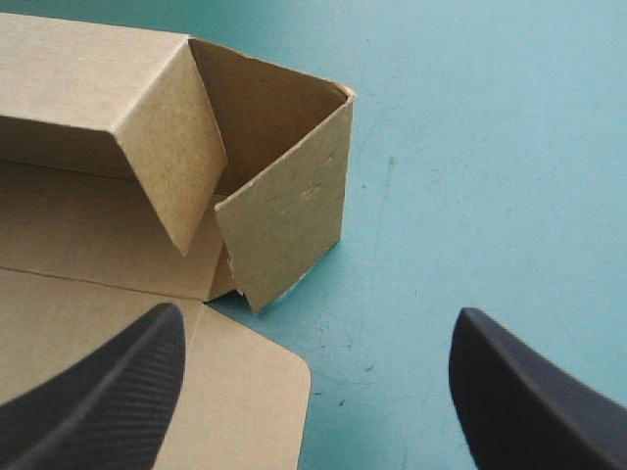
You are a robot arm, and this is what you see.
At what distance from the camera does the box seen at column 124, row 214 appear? 16.7 inches
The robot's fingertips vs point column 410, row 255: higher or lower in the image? Lower
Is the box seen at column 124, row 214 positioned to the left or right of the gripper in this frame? Left
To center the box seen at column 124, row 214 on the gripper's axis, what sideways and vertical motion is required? Left: 6.5 inches / down: 3.1 inches
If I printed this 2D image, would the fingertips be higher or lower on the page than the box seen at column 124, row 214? Lower
